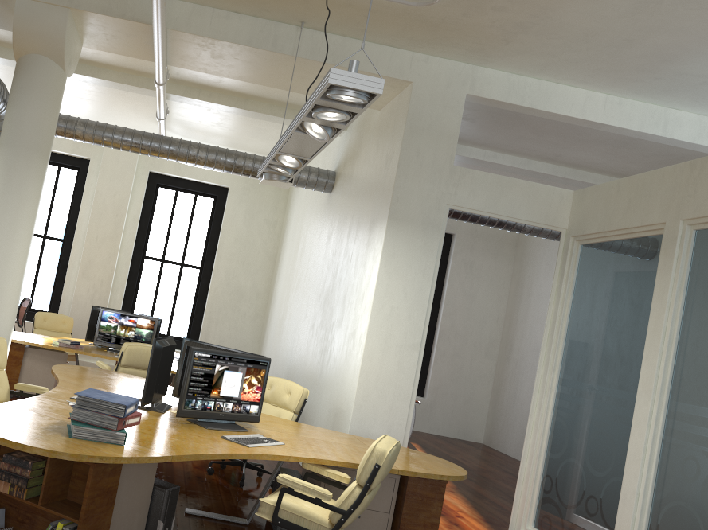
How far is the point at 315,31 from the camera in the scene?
274 inches

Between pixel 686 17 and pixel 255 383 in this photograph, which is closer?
pixel 255 383

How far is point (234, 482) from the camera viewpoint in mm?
6610

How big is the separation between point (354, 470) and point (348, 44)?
4066 mm

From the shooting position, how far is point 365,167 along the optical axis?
835cm

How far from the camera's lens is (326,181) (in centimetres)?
981

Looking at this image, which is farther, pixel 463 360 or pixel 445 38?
pixel 463 360

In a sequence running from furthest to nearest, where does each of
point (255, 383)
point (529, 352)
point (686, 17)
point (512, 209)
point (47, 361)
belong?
point (529, 352)
point (47, 361)
point (512, 209)
point (686, 17)
point (255, 383)

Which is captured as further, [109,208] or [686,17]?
[109,208]

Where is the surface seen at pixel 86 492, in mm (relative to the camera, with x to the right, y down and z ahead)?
(-1354, 1171, 3428)

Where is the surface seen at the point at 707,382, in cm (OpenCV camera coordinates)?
(241, 82, 553)

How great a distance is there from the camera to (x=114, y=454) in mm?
3501

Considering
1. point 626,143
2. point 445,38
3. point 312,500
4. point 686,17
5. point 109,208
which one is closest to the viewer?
point 312,500

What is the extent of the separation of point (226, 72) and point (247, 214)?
20.3 feet

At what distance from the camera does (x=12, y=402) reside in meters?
4.20

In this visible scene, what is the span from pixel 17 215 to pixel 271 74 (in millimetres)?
3022

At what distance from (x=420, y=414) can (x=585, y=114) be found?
8082 mm

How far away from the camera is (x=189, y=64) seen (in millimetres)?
7487

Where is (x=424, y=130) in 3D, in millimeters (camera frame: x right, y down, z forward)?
(668, -1312, 7203)

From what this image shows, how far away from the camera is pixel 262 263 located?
538 inches

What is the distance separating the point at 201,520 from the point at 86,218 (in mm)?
9013

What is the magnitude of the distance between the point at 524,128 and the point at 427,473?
17.2ft

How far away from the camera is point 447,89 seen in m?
7.28
